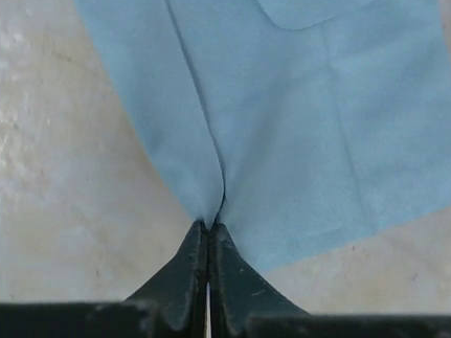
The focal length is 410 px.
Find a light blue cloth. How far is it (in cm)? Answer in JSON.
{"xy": [275, 58], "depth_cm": 13.6}
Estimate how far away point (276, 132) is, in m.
0.14
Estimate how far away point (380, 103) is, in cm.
14.0
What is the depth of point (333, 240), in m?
0.15
